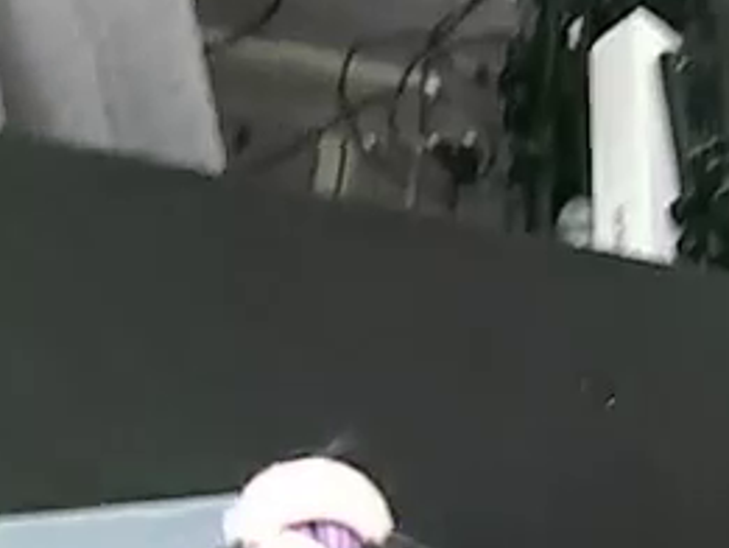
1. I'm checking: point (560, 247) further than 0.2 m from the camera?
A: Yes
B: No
A: Yes
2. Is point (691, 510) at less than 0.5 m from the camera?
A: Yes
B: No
A: Yes
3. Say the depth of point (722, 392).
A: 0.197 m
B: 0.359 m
B: 0.359 m
